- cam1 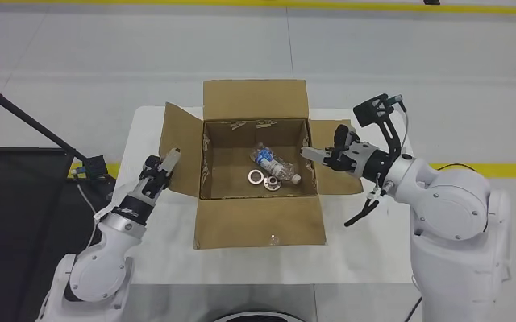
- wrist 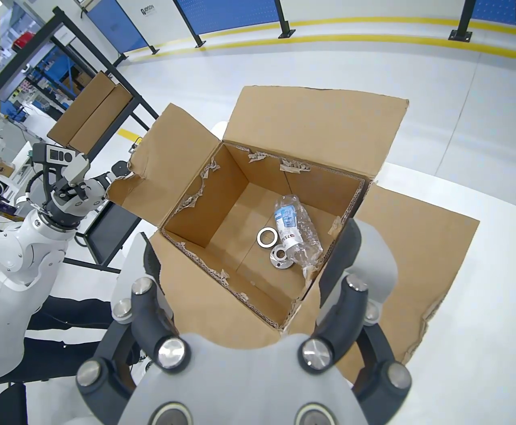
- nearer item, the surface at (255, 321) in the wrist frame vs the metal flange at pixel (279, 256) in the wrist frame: The surface at (255, 321) in the wrist frame.
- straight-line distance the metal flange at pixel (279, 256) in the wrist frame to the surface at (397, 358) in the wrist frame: 26.5 cm.
